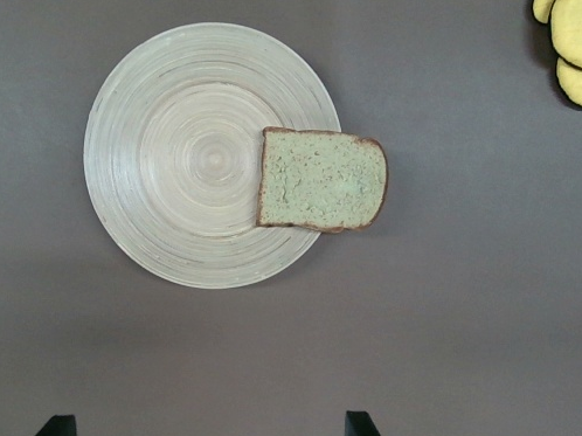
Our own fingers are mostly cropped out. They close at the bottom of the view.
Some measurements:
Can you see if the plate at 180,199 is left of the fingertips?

yes

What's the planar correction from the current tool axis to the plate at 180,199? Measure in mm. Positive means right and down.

[-65, -90]

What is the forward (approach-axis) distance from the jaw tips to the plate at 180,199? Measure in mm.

399

